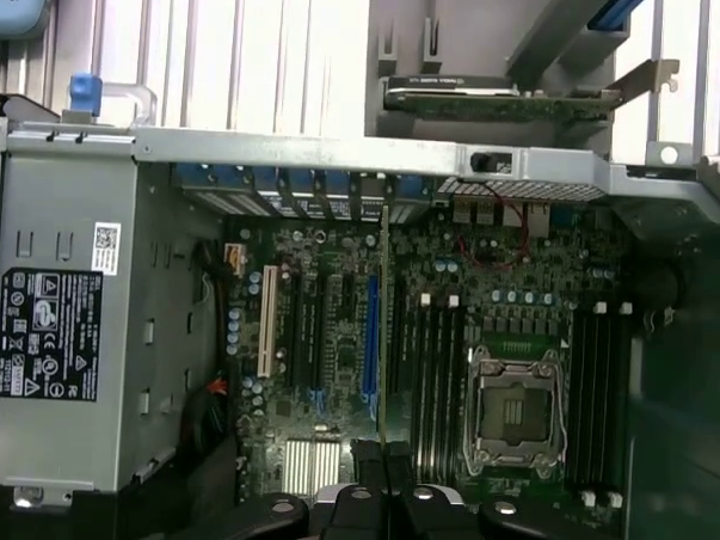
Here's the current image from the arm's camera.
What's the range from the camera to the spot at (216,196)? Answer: 29.1 cm
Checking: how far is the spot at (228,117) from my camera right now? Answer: 39.7 cm
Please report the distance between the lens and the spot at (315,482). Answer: 35.8 cm
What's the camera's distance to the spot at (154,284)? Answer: 25.9 cm
